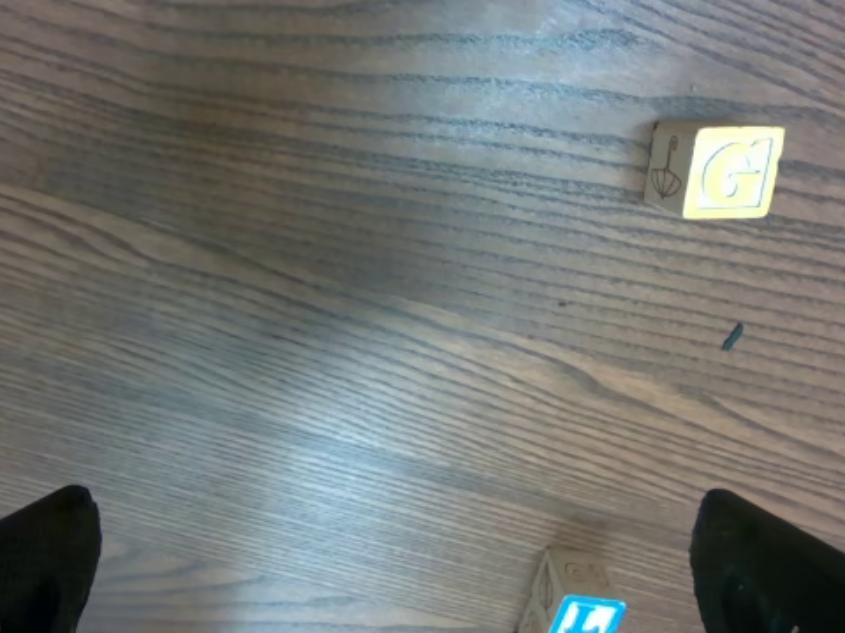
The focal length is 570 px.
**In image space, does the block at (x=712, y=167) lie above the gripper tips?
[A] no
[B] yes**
B

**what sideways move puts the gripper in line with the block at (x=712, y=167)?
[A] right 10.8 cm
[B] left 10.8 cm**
A

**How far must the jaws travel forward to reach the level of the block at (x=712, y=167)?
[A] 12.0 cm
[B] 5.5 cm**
A

